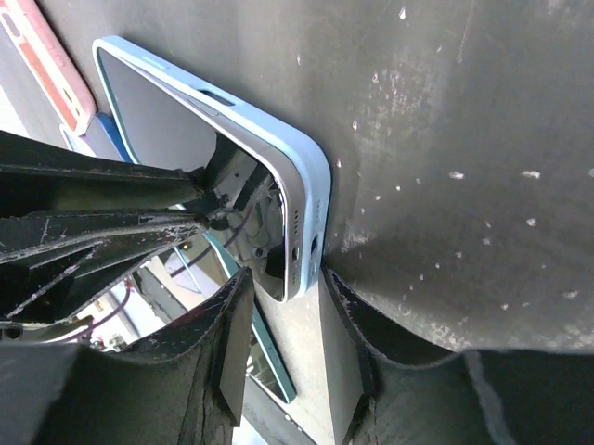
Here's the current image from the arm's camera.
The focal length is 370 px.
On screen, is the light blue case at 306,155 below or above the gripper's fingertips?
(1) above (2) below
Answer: (1) above
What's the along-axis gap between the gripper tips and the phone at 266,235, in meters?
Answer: 0.006 m
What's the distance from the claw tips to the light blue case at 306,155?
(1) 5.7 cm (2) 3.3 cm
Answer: (1) 5.7 cm
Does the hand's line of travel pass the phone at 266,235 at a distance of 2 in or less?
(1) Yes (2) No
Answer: (1) Yes
